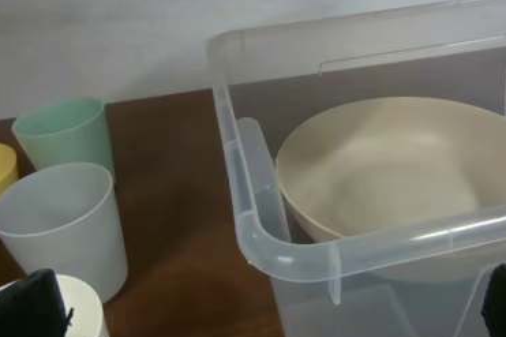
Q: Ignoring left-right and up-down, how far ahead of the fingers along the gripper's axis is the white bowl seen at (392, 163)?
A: 27.5 centimeters
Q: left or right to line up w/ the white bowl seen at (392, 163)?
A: Right
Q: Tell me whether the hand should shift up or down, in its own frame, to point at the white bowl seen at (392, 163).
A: Down
